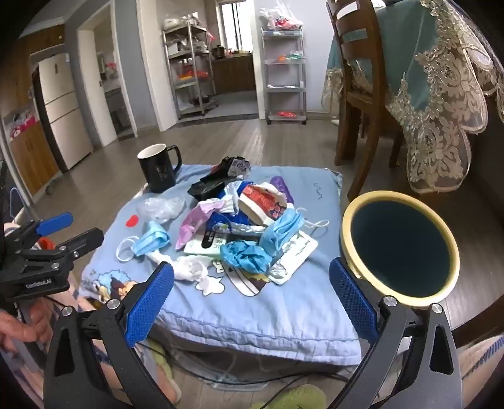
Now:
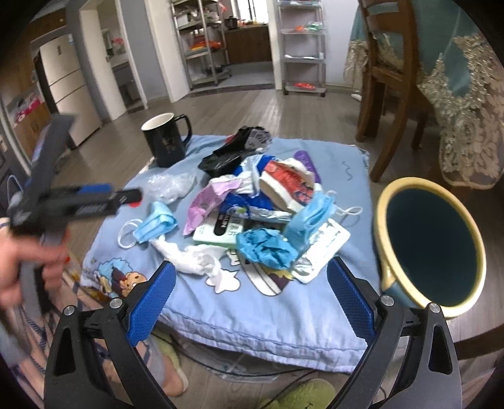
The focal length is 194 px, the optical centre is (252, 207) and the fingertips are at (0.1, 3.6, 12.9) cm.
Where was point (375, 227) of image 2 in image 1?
[341, 236]
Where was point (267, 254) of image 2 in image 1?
[246, 260]
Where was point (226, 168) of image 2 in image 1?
[211, 193]
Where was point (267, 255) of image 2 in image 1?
[246, 261]
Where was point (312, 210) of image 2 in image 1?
[281, 222]
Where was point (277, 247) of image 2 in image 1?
[253, 253]
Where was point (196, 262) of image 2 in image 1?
[187, 269]
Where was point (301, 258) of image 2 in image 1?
[276, 264]
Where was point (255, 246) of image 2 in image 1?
[236, 254]
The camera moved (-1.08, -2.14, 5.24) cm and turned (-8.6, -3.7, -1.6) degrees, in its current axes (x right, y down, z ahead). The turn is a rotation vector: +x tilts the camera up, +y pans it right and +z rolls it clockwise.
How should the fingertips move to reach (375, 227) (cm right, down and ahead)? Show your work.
In image 1: (341, 236)
Lens distortion: too large to triangulate
Depth ≈ 23.4 cm
Right of the camera ≈ 17.3 cm
Down from the camera ≈ 2.8 cm
From the fingertips = (right, down, depth) − fingertips = (17.3, 2.8, 23.4) − (0.1, 3.6, 12.9) = (17.2, -0.8, 10.5) cm
Would closing now pinch that exact spot? no
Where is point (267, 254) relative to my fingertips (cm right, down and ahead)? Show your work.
In image 1: (246, 260)
Lens distortion: small
Corrected for the turn = (246, 260) rotated by (8.6, 3.7, 1.6) degrees = (258, 230)
Shift in y = 230 − 254 = -24 px
Pixels from centre = 230 − 207 = 23 px
Depth = (focal length × move down − pixels from centre × move ahead) / shift = (194 × (-2.14) − 23 × 5.24) / (-24) = (-415.16 − 120.52) / (-24) = -535.68 / (-24) = 22.3 cm
Right of the camera = (x − centre x) × depth / focal length = (267 − 252) × 22.3 / 194 = 1.7 cm
Down from the camera = (y − centre y) × depth / focal length = (254 − 207) × 22.3 / 194 = 5.4 cm
From the fingertips = (right, down, depth) − fingertips = (1.7, 5.4, 22.3) − (0.1, 3.6, 12.9) = (1.6, 1.8, 9.4) cm
Would closing now pinch that exact spot? no
